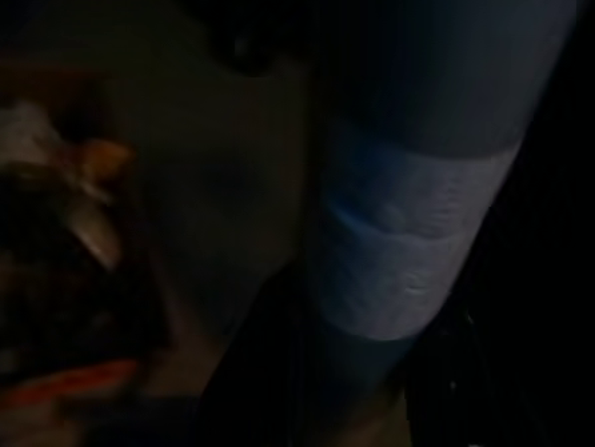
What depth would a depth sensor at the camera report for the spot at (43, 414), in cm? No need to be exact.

60

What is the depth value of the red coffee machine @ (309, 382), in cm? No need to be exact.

Not found.

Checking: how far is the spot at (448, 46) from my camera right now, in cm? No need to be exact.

6

